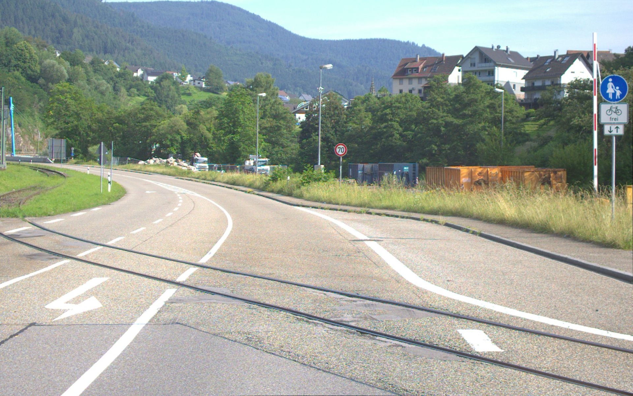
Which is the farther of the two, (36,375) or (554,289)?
(554,289)

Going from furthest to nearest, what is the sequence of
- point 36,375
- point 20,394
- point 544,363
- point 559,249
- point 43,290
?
point 559,249
point 43,290
point 544,363
point 36,375
point 20,394

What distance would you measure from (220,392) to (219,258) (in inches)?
481

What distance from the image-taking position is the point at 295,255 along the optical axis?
20442mm

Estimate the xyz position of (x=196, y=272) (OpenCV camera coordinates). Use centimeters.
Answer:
(-173, 114, 1664)

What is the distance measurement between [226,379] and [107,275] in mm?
8514

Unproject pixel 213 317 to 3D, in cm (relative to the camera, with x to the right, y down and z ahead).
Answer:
(-103, 125, 1154)

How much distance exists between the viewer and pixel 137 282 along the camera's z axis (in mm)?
15228

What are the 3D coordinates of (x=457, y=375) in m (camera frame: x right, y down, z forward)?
(1.05, 1.32, 8.28)

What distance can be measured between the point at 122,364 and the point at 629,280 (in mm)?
9618

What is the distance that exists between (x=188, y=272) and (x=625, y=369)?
8896 millimetres

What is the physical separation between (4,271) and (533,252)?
32.8ft

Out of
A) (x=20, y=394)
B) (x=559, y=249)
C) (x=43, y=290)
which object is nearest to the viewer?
(x=20, y=394)

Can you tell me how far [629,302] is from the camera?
44.0 feet

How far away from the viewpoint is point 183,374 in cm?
821

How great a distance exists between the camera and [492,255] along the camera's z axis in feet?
68.3

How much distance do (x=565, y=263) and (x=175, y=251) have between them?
23.9ft

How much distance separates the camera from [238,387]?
775 cm

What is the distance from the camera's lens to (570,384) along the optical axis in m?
7.98

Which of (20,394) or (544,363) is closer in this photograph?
(20,394)

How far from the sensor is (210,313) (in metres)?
11.8

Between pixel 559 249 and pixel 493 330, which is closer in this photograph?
pixel 493 330

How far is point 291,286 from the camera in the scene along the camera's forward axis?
14.7 m
